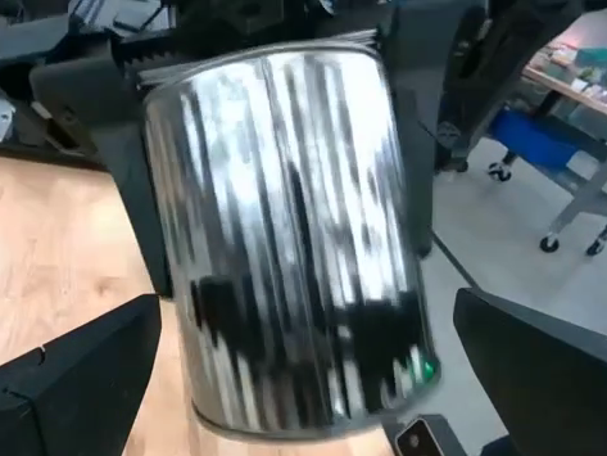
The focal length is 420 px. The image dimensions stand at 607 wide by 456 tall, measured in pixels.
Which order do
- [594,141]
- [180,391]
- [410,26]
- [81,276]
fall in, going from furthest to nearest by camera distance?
[594,141], [81,276], [180,391], [410,26]

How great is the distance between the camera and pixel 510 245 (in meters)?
2.847

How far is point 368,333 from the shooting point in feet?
0.310

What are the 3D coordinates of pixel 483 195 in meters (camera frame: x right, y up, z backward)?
(1.430, 0.256, -3.467)

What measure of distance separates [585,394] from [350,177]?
58mm

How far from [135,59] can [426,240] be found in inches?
4.56

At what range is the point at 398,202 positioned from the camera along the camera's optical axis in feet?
0.338

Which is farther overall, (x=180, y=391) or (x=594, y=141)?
(x=594, y=141)

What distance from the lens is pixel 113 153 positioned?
12.6 centimetres

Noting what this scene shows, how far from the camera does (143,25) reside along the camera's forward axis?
0.917 m

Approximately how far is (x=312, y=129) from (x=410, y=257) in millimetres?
39

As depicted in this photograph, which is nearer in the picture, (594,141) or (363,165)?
(363,165)

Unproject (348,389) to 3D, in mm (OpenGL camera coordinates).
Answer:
(10, -36, -93)

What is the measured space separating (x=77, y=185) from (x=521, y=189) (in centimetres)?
410.7

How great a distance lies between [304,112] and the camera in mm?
90

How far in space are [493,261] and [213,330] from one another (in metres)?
2.760

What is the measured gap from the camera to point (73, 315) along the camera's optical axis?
0.356 metres

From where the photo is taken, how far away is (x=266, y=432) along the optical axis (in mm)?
92

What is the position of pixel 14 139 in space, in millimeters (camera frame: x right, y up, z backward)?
(-365, 112, -493)

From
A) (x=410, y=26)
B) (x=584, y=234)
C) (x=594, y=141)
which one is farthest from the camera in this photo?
(x=584, y=234)

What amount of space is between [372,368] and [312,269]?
1.04 inches

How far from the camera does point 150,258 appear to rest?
0.122 m

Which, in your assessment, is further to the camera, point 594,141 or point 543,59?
point 543,59
